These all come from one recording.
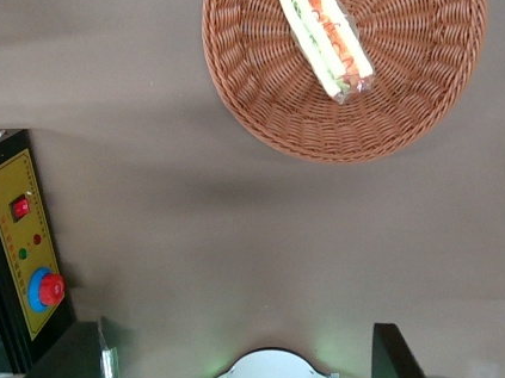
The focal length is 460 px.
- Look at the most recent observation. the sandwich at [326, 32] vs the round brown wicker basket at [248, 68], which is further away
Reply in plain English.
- Of the sandwich at [326, 32] and the round brown wicker basket at [248, 68], the one farther from the camera is the round brown wicker basket.
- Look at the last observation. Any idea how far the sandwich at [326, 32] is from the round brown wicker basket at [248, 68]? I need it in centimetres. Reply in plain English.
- The Euclidean distance from the sandwich at [326, 32] to the round brown wicker basket at [248, 68] measures 12.3cm.
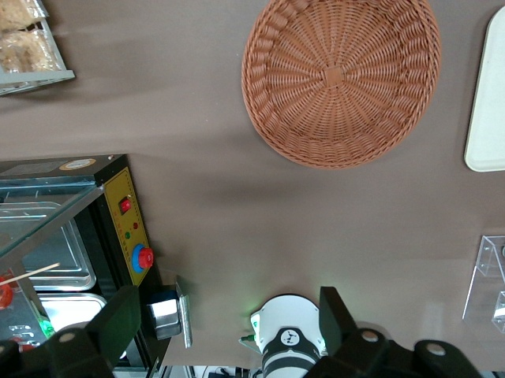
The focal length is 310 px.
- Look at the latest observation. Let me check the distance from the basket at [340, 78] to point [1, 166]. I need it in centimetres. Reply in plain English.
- The straight-line distance between the basket at [340, 78] and point [1, 166] is 65.7cm.
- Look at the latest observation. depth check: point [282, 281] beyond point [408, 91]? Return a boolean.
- True
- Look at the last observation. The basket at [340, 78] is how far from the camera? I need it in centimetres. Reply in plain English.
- Measured from the camera, the basket at [340, 78] is 49.8cm away.
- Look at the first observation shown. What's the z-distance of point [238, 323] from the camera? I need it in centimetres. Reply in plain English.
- From the lens, point [238, 323] is about 70.9cm away.
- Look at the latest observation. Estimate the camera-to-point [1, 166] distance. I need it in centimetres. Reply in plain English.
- The distance between the lens and point [1, 166] is 59.5cm.
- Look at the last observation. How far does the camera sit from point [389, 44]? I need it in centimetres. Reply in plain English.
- The camera sees point [389, 44] at a depth of 47.3cm.
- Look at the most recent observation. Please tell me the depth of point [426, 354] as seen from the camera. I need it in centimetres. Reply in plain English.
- Point [426, 354] has a depth from the camera of 9.3cm.
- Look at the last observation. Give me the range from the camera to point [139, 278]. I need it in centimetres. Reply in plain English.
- The range from the camera to point [139, 278] is 62.6cm.
